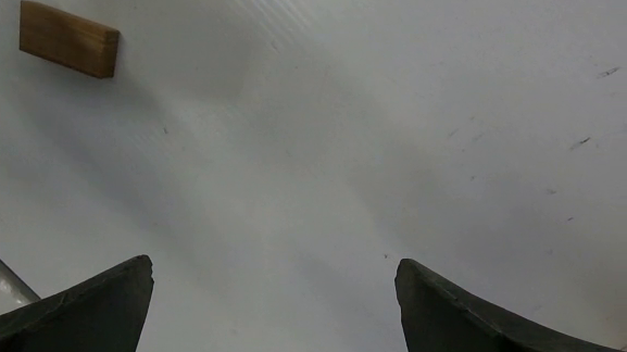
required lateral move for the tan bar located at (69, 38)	left
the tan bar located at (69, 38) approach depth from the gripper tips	164 millimeters
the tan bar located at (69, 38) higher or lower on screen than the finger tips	higher
